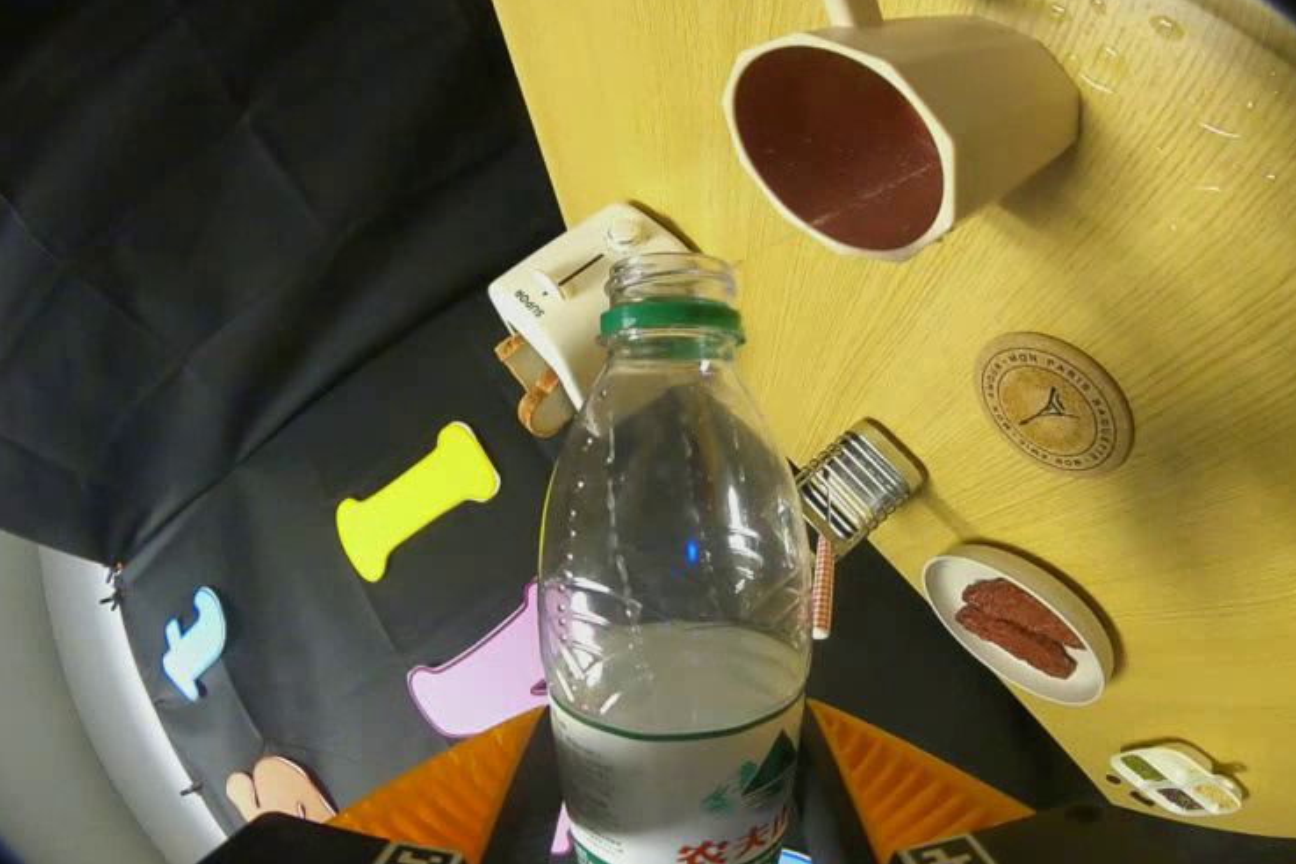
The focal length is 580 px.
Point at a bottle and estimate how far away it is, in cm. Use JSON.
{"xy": [675, 559], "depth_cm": 10.2}
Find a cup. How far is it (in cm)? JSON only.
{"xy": [956, 85], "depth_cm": 9.0}
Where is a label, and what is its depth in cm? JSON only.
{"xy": [675, 796], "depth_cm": 9.9}
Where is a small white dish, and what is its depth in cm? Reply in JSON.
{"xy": [972, 564], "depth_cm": 39.2}
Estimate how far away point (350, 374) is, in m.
0.865
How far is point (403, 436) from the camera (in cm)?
80.3
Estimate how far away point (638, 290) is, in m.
0.110
